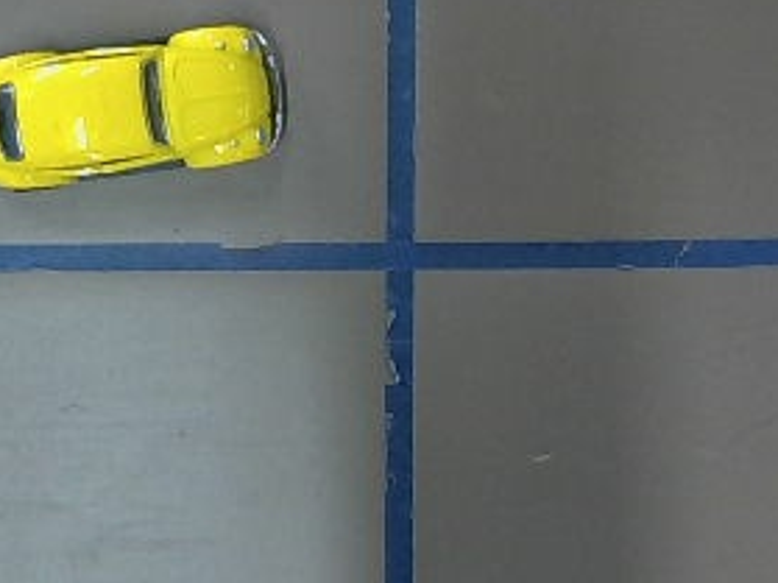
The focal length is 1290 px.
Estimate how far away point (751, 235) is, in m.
0.46
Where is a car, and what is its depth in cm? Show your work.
Location: (188, 101)
Endpoints: (111, 48), (129, 172)
Apparent size = sqrt((129 - 111)**2 + (172 - 48)**2) = 125 px
Actual size ~ 4.2 cm
Distance from the camera = focal length * actual size / apparent size = 1290 * 4.2 / 125 = 43.3 cm
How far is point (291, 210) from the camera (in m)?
0.46
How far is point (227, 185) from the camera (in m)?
0.46
